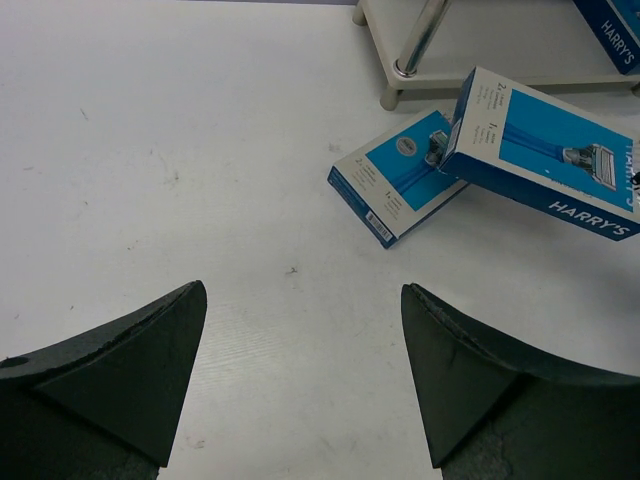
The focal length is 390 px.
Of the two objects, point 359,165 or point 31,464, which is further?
point 359,165

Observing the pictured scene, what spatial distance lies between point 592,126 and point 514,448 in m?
0.42

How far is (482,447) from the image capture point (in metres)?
0.08

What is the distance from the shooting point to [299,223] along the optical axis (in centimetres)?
44.8

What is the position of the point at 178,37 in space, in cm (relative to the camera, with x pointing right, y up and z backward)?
(-18.4, 27.4, -51.5)

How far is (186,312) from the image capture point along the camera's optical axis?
127 mm

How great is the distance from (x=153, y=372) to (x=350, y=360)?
1.056ft

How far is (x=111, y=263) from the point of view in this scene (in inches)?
15.50

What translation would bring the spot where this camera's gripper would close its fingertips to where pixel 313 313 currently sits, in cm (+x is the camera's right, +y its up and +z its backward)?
(0.0, -5.5, -26.4)

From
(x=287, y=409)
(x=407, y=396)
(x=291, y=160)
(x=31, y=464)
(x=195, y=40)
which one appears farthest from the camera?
(x=195, y=40)

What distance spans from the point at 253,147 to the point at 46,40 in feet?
0.94

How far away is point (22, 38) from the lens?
1.541 ft

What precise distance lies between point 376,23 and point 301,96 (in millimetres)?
133

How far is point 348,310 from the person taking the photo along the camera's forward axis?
1.382 feet

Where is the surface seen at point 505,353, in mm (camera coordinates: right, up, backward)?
(39, -23, -82)

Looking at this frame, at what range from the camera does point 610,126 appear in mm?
384

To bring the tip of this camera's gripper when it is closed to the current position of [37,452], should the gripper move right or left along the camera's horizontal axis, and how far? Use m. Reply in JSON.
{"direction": "left", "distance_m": 0.040}

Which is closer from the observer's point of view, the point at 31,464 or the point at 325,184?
the point at 31,464

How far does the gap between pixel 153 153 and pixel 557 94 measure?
1.987 feet

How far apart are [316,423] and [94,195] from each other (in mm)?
328

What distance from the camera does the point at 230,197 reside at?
44.5 centimetres

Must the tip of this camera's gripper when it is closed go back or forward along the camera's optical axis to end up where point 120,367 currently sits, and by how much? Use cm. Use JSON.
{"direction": "back", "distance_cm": 6.5}

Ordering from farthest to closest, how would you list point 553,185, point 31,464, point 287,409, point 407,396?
point 407,396, point 287,409, point 553,185, point 31,464

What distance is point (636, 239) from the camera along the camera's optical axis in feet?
1.75

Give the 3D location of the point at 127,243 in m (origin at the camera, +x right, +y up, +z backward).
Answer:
(-0.197, 0.001, -0.404)

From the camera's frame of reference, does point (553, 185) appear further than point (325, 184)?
No

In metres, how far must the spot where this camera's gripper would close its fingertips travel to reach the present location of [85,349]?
0.08
